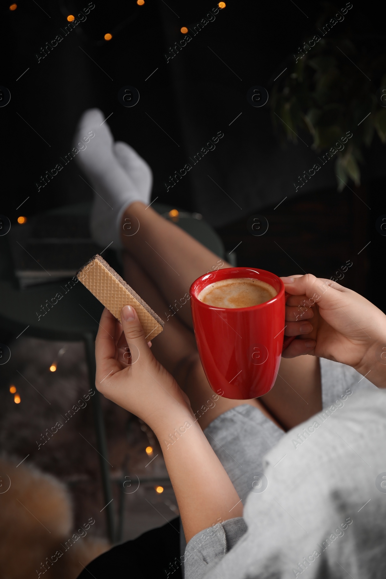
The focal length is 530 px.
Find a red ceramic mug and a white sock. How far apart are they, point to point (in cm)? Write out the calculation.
Red ceramic mug: at (241, 337), depth ≈ 41.5 cm
White sock: at (110, 176), depth ≈ 85.7 cm
Offset in the image plane ≈ 27.9 cm
Depth offset = 85.7 - 41.5 = 44.2 cm
Straight-line distance = √(offset in the image plane² + depth offset²) = √(27.9² + 44.2²) = 52.3 cm
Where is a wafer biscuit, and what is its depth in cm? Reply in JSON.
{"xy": [118, 294], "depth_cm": 44.0}
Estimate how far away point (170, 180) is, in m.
1.141
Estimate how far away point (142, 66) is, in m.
1.038
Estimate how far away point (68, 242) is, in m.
0.841
